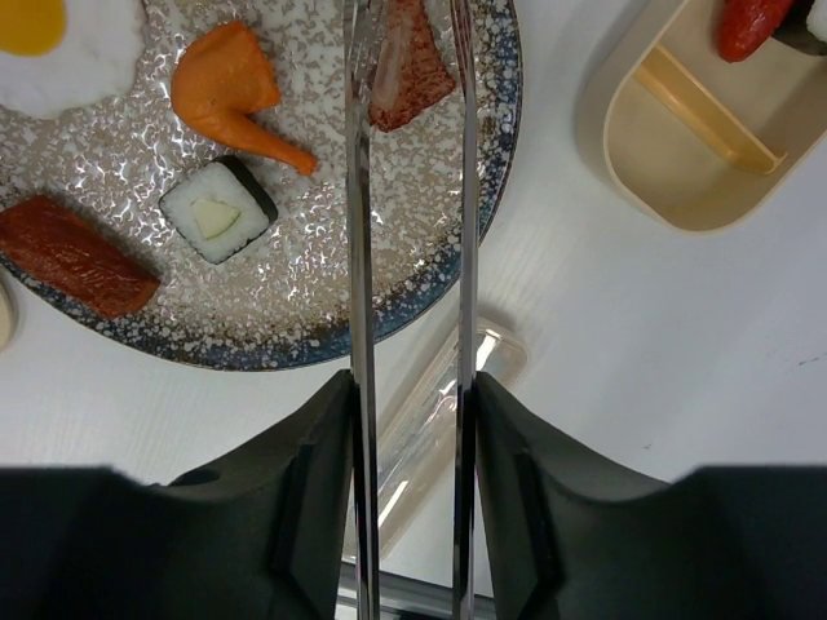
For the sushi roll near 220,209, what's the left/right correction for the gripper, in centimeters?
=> Roughly 9 cm left for the sushi roll near 220,209.
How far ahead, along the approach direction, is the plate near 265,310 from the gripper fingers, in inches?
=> Something like 4 in.
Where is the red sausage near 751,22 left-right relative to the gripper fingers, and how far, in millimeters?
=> About 155 mm right.
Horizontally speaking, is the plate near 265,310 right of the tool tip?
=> No.
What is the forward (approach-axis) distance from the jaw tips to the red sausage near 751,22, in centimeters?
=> Around 17 cm forward.
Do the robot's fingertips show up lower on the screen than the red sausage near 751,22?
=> Yes.
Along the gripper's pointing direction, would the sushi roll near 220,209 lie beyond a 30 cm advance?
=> No.
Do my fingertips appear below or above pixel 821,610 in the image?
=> In the image, the fingertips are above pixel 821,610.
